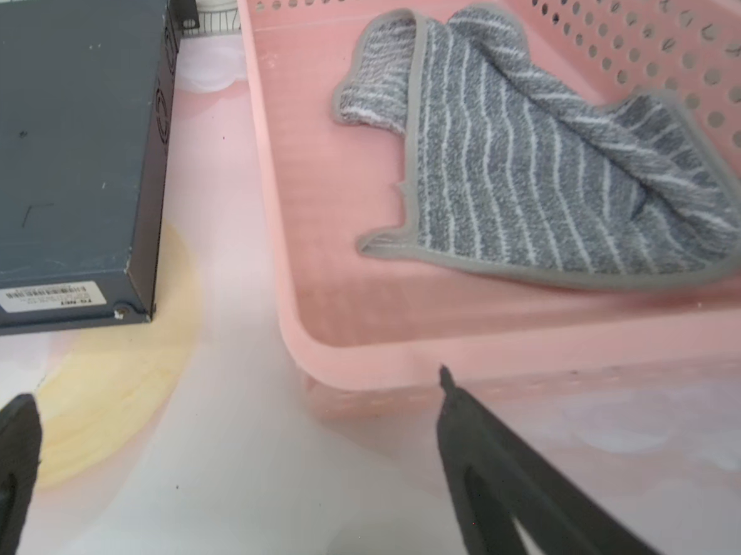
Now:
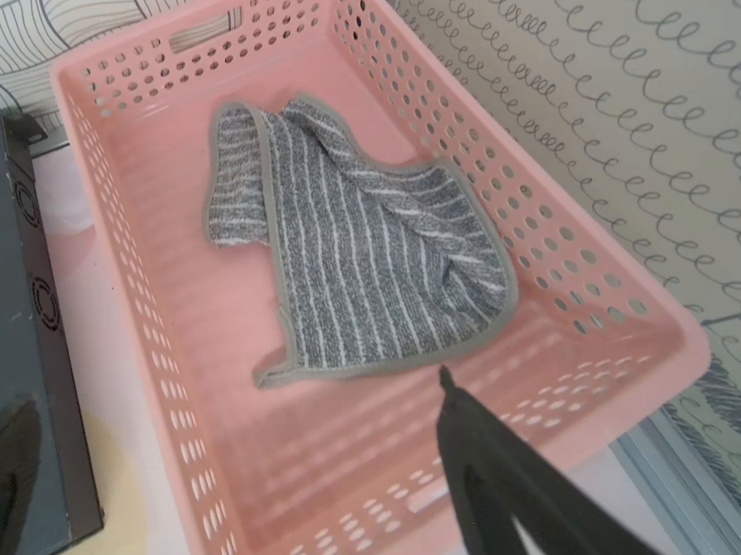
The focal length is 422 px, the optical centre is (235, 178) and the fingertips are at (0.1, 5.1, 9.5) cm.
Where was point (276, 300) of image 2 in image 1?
[400, 183]
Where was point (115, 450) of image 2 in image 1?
[185, 262]
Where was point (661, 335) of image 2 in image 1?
out of view
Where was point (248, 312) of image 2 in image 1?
[364, 188]
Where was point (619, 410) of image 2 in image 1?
out of view
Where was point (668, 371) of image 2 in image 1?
out of view
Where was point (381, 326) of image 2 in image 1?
[536, 235]
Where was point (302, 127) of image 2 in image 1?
[467, 38]
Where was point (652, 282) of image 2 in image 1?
out of view
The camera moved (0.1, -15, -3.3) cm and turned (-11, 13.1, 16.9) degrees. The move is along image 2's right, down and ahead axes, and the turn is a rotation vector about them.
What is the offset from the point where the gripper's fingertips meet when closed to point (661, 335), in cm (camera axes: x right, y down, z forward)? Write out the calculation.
Same point in image 1: out of view, so can't triangulate
Estimated depth ≈ 21.1 cm
Right of the camera ≈ 21.4 cm
Down from the camera ≈ 7.3 cm
Offset = (right, down, depth) - fingertips = (21.4, 7.3, 21.1) - (0.1, 5.1, 9.5) = (21.3, 2.2, 11.6) cm
Between the fingers? no
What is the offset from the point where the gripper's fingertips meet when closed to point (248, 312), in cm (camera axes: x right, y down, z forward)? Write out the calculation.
Same point in image 1: (364, 188)
Lens distortion: small
Corrected for the turn = (364, 188) rotated by (11, -13.1, -16.9) degrees = (252, 85)
Parallax in y = 85 - 312 = -227 px
Pixels from centre = 85 - 178 = -93 px
Depth = (focal length × move down - pixels from centre × move ahead) / parallax = (422 × (-15) - (-93) × (-3.3)) / (-227) = (-6330 - 306.9) / (-227) = -6636.9 / (-227) = 29.2 cm
Right of the camera ≈ 1.0 cm
Down from the camera ≈ 8.7 cm
Offset = (right, down, depth) - fingertips = (1.0, 8.7, 29.2) - (0.1, 5.1, 9.5) = (0.9, 3.6, 19.7) cm
Between the fingers? no
